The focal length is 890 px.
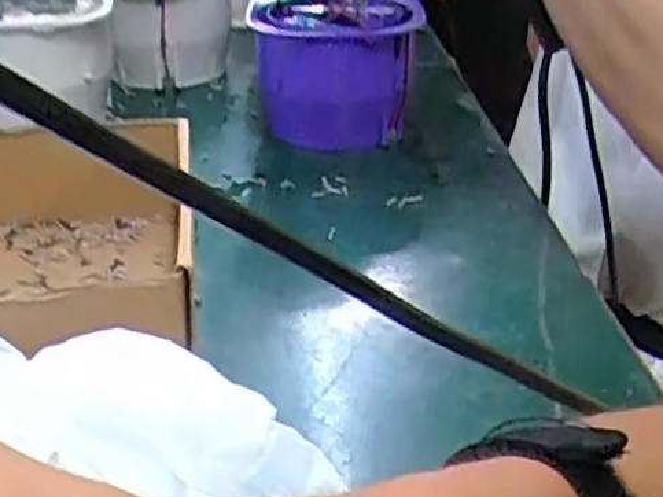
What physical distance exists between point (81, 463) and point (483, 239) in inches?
11.88

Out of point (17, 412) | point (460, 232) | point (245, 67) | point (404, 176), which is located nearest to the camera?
point (17, 412)

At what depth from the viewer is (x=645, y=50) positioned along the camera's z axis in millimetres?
427

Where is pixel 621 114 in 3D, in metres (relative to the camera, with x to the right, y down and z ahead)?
(0.151, -0.070, 0.458)

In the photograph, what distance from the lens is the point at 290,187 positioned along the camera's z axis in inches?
25.19

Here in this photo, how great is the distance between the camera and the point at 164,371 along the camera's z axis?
37.0cm

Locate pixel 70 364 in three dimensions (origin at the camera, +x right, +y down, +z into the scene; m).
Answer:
(-0.105, 0.047, 0.362)

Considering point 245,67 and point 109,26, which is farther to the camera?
point 245,67

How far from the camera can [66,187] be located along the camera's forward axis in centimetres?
58.5

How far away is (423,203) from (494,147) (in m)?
0.112

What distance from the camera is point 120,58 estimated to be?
0.771 m

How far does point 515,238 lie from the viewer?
0.555 meters

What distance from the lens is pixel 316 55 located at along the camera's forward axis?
0.642 m

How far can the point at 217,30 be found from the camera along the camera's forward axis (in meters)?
0.833

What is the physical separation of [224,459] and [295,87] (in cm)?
37.9

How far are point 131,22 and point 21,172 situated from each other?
230 mm

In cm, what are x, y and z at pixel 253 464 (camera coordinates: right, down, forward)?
(-3.2, 8.8, 36.4)

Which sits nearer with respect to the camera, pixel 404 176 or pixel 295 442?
pixel 295 442

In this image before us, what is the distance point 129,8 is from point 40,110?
24.85 inches

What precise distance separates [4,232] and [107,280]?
100 mm

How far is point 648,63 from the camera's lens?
0.430 m

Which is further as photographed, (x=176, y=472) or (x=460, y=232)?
(x=460, y=232)

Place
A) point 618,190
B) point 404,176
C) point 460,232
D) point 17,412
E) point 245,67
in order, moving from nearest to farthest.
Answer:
point 17,412
point 460,232
point 404,176
point 618,190
point 245,67
